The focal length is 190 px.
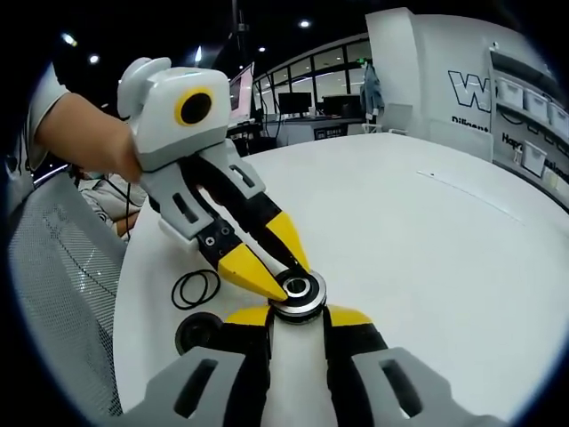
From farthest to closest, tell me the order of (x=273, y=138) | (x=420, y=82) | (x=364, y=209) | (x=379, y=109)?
(x=273, y=138) → (x=379, y=109) → (x=420, y=82) → (x=364, y=209)

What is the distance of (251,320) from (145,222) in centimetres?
33.2

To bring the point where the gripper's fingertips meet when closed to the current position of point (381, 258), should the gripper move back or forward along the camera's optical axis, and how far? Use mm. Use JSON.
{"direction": "forward", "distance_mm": 36}

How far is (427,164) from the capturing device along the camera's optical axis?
40.1cm

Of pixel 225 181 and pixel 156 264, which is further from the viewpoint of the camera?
pixel 156 264

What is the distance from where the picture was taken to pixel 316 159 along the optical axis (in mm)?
460

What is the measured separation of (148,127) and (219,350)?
0.121m

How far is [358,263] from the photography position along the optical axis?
161 millimetres

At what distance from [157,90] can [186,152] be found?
55 millimetres

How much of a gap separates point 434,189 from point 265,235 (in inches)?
12.34

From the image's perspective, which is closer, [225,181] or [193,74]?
[193,74]

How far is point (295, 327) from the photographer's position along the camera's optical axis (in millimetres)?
116

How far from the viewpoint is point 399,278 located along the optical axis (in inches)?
5.41

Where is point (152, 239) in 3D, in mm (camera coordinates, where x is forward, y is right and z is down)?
(231, -216, 32)

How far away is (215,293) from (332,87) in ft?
12.847

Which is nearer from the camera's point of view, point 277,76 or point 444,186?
point 444,186

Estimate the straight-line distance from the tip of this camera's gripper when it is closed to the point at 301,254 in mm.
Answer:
37

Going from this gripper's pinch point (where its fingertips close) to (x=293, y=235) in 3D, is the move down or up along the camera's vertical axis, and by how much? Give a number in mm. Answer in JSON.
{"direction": "up", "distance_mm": 50}

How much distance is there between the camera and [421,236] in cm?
17.7

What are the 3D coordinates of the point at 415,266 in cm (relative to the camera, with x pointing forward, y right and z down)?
(14.5, 11.4, 4.4)

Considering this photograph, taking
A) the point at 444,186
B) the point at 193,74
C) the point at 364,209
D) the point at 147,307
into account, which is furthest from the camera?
the point at 444,186

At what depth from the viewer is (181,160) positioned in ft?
0.390

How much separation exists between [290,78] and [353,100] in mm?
2313

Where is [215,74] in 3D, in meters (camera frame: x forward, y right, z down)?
(0.091, -0.052, -0.097)

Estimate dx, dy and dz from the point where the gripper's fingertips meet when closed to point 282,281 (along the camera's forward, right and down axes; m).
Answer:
(0.005, -0.012, -0.017)

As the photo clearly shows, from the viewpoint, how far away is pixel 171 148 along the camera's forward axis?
0.100 metres

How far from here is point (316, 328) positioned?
0.114 m
